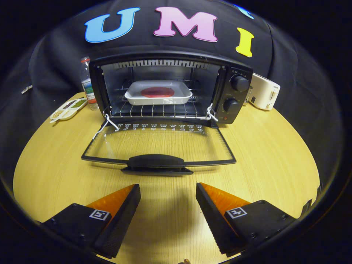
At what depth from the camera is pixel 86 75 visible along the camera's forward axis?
0.240m

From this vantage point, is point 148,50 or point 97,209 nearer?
point 97,209

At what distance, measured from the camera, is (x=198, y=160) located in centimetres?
22.9

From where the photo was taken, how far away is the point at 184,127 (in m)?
0.293

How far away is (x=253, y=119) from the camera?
0.371 metres

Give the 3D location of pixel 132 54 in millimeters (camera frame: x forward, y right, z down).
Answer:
(153, -70, -152)

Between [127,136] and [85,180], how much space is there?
149 millimetres

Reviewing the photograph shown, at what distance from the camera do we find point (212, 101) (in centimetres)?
25.3

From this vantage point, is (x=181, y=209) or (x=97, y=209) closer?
(x=97, y=209)

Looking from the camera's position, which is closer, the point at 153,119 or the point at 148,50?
the point at 148,50

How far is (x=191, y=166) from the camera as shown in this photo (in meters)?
0.178

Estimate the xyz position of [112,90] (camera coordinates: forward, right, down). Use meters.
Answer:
(0.238, -0.147, -0.116)

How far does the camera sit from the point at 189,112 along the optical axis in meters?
0.270

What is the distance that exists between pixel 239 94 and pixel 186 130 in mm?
164

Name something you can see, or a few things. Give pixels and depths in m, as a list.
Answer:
- pale wooden table (261, 154): 0.249 m
- door handle (156, 161): 0.171 m
- toaster oven (169, 87): 0.301 m

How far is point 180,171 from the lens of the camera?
0.589 feet

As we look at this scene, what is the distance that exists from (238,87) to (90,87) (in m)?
0.380

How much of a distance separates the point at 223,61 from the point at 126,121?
10.11 inches
